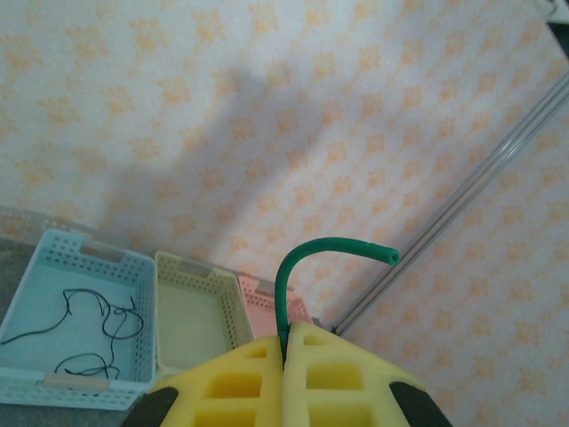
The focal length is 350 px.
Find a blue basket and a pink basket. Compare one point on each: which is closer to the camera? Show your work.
Blue basket: pixel (66, 261), depth: about 66.7 cm
Pink basket: pixel (260, 302), depth: about 93.3 cm
Comparison: 66.7 < 93.3
Closer: blue basket
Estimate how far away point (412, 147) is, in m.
0.830
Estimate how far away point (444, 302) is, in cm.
91.3
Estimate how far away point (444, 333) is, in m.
0.885
